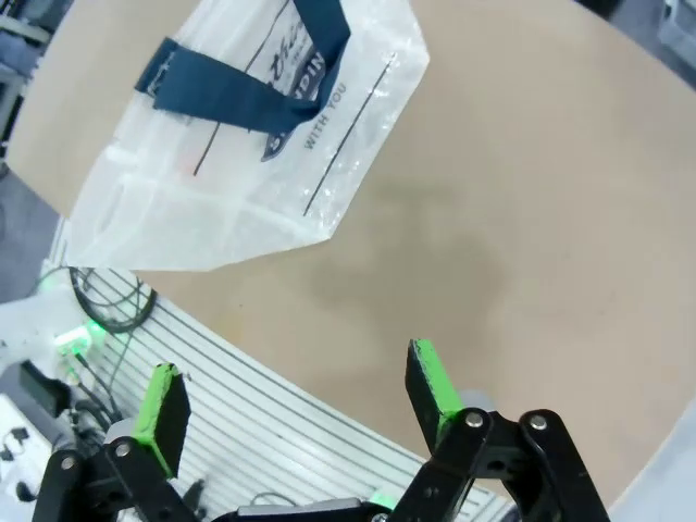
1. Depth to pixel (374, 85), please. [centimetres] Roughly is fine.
around 42cm
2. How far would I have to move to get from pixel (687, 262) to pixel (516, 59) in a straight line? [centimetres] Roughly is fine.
around 33cm
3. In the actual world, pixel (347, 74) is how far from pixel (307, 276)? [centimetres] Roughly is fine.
around 24cm
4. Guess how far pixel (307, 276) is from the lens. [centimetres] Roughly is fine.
around 47cm
